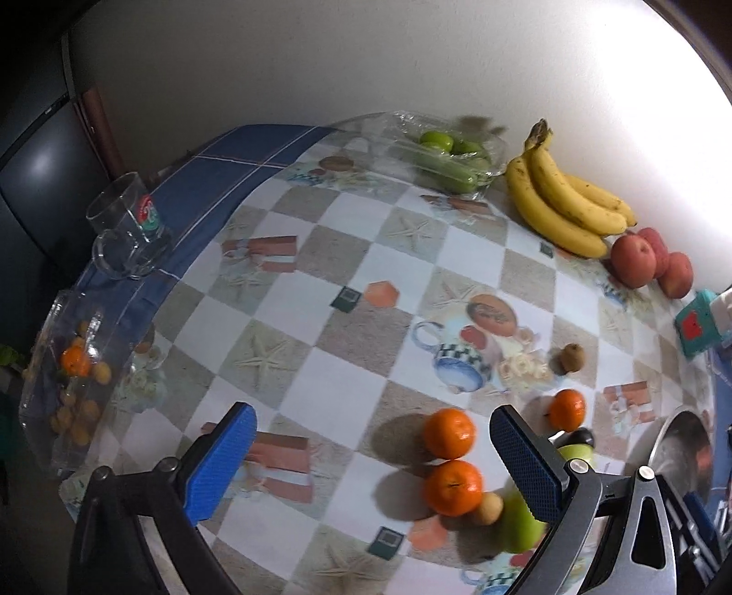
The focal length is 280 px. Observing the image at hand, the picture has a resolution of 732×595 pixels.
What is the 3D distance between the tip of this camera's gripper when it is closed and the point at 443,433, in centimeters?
7.0

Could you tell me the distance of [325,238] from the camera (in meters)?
0.281

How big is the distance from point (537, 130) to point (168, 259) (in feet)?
1.621

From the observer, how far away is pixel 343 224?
29.0 cm

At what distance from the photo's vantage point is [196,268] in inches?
10.57

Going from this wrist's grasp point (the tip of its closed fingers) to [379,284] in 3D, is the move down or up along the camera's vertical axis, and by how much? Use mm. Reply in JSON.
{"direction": "up", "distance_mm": 70}

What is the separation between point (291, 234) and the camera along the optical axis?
28.5 cm

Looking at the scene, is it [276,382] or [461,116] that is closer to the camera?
[276,382]

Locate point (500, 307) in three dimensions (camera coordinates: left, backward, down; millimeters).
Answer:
(-123, -246, -14)

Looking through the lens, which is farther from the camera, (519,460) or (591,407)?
(591,407)

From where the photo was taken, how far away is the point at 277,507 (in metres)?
0.166

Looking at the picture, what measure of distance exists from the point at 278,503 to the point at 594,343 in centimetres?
32.8

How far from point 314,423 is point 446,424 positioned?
0.316 ft

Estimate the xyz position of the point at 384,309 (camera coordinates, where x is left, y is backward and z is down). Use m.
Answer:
(-0.012, -0.245, -0.011)

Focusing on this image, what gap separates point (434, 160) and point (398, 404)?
0.937 feet

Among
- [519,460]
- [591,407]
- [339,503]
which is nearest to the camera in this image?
[519,460]

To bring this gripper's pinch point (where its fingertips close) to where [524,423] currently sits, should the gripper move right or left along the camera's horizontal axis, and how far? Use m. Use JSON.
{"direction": "right", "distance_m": 0.056}

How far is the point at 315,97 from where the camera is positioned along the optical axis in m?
0.385

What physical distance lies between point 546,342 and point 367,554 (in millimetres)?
237

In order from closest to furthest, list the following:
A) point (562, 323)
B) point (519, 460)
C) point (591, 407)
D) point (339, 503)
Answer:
point (519, 460) → point (339, 503) → point (591, 407) → point (562, 323)

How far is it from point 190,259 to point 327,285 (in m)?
0.177

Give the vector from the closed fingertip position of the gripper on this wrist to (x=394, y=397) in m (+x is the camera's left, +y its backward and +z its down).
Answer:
(-0.019, -0.079, 0.022)

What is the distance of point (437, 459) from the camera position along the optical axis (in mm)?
186

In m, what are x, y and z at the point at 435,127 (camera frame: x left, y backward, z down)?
(-0.101, -0.351, -0.300)

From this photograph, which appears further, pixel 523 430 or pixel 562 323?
pixel 562 323

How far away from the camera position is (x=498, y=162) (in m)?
0.286

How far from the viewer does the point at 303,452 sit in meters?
0.188
